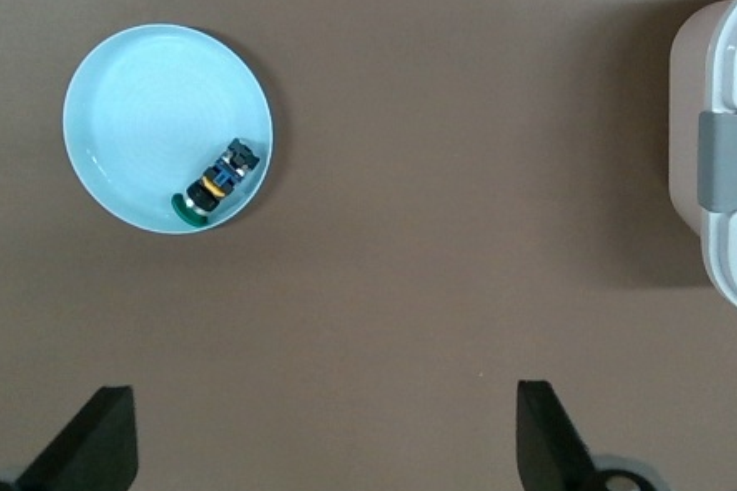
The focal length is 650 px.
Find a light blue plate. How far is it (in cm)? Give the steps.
Pixel: (160, 97)
Opposite edges: (64, 128), (272, 128)
Apparent size = 272 - 64 = 208 px
Actual size ≈ 18.5 cm
Depth = focal length · actual size / apparent size = 650 · 18.5 / 208 = 57.8 cm
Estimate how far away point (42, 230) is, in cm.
60.5
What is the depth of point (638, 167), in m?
0.56
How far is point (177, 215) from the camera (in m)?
0.59
